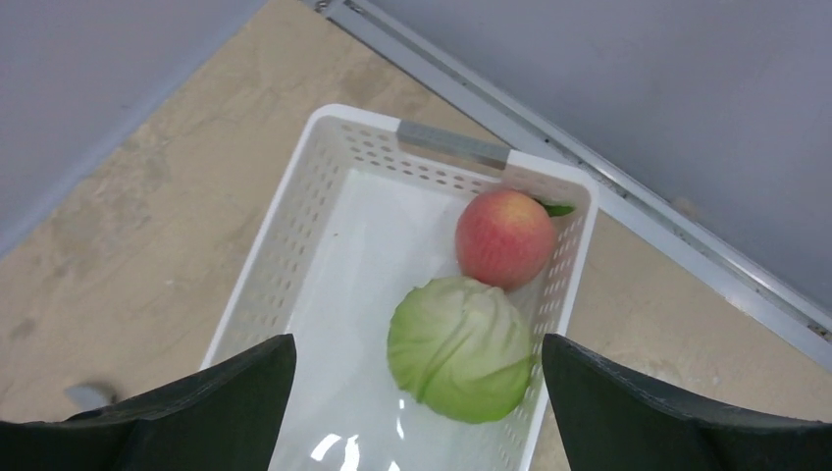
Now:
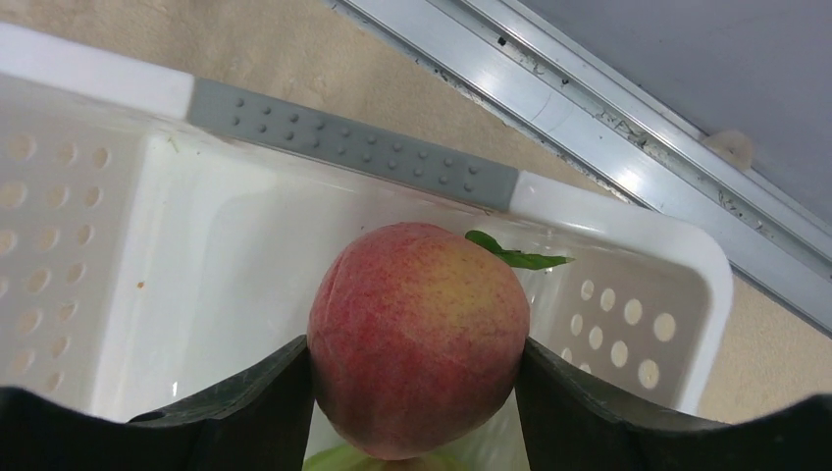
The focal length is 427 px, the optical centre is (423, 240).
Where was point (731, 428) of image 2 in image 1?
on the gripper
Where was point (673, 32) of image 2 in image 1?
[631, 136]
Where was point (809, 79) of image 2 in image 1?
[695, 157]
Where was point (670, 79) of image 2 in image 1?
[638, 164]
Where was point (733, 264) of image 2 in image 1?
[679, 263]
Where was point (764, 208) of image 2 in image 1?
[702, 238]
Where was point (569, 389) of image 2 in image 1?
on the gripper
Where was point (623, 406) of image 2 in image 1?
on the gripper
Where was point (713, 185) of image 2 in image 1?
[669, 223]
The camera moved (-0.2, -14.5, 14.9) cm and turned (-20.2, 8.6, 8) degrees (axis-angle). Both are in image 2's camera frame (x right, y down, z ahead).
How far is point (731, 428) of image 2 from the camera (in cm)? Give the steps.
Same point in image 1: it moves with the camera, so can't triangulate
Depth by eye: about 4.3 cm
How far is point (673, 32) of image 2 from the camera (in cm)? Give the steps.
Same point in image 1: (631, 136)
Lens distortion: small
Corrected for the turn = (631, 136) rotated by (20.2, -8.6, -8) degrees = (556, -62)
Parallax in x = 556 - 673 = -117 px
Pixels from centre = 556 - 423 = 133 px
Depth = (focal length * move right - pixels from centre * move ahead) / parallax = (427 * (-0.2) - 133 * 14.9) / (-117) = (-85.4 - 1981.7) / (-117) = -2067.1 / (-117) = 17.7 cm
